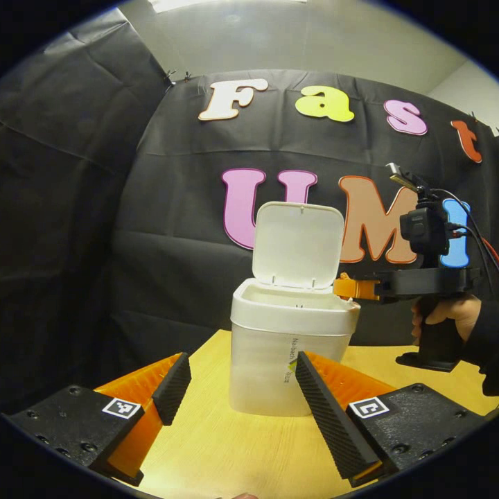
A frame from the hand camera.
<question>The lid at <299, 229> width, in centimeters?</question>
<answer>19.1 centimeters</answer>
